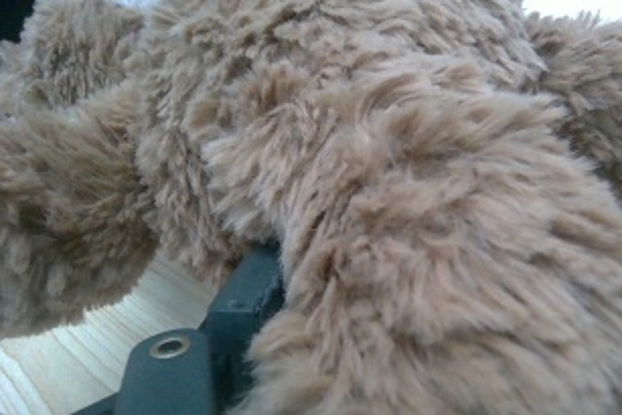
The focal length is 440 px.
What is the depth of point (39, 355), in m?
0.197
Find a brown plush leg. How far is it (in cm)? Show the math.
Pixel: (51, 241)
Endpoints: (37, 113), (55, 324)
Size in pixels = sqrt((55 - 37)^2 + (324 - 113)^2) = 212 px
True size: about 5.1 cm
Depth = focal length * true size / size in pixels = 440 * 5.1 / 212 = 10.6 cm
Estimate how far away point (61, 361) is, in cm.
19.0
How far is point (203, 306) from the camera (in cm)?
19.0
